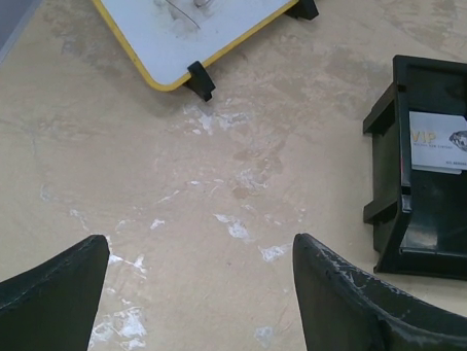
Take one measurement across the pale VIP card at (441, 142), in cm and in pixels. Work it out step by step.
True size ≈ 6.0 cm
Edge pixels: (441, 114), (441, 172)
Size in the image = 172 - 114 = 58 px
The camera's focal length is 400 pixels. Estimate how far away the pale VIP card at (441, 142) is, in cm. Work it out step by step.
Distance from the camera = focal length × true size / size in the image = 400 × 6.0 / 58 = 41.4 cm
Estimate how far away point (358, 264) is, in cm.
35.8
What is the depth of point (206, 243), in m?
0.359
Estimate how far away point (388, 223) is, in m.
0.325
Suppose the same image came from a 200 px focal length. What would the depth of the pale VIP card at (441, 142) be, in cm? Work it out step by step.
Distance from the camera = focal length × true size / size in the image = 200 × 6.0 / 58 = 20.7 cm
